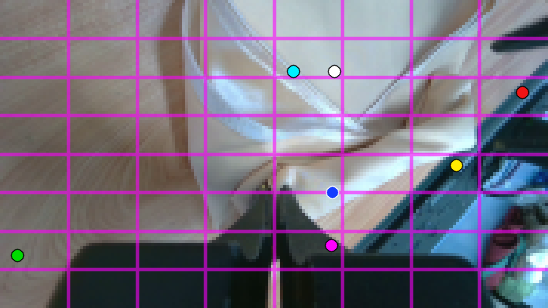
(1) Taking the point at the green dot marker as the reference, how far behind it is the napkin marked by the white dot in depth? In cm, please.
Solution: About 5.5 cm
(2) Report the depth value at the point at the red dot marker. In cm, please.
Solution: About 37.2 cm
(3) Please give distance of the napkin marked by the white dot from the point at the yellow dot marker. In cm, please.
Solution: About 26.6 cm
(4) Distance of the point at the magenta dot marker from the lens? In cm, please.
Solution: About 3.3 cm
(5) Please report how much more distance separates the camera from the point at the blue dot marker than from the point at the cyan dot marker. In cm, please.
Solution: About 2.4 cm
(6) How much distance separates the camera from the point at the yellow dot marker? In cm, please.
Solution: About 33.6 cm
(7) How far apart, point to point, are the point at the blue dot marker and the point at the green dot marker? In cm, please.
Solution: About 14.2 cm
